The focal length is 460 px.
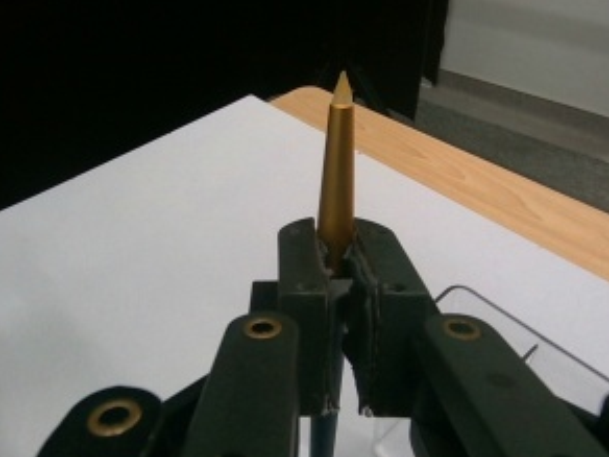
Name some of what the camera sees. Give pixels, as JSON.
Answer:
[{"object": "slim pen", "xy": [338, 161]}, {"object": "clear holder", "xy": [553, 353]}]

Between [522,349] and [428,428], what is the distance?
0.157 m

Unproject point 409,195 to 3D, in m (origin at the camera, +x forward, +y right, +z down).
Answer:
(0.429, 0.098, -0.031)

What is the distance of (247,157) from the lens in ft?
1.628

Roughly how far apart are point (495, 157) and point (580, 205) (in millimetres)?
1234

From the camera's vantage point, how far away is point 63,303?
0.363 m

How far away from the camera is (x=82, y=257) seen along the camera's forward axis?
0.400 metres

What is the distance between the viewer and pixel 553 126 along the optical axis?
5.362 feet

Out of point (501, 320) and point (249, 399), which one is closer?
point (249, 399)

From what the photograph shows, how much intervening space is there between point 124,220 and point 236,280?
0.145 meters

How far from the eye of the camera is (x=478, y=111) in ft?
5.844

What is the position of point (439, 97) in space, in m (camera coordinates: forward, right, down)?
(1.897, 0.553, -0.541)

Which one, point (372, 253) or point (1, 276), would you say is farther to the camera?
point (1, 276)

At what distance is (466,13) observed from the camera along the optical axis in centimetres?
171.1

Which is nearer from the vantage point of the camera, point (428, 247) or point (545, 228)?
point (428, 247)

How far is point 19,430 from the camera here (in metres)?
0.287

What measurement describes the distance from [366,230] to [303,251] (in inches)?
0.70

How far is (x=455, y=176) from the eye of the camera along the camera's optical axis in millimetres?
477
